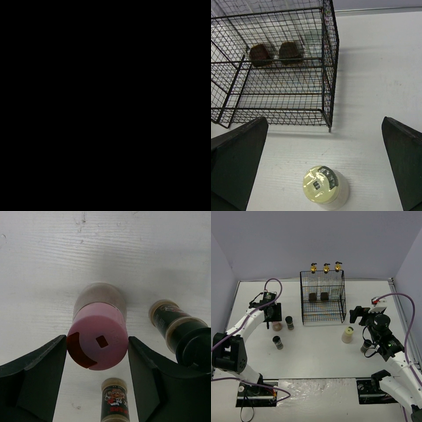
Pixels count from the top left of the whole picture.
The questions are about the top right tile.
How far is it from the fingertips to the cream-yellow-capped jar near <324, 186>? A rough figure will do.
0.14 metres.
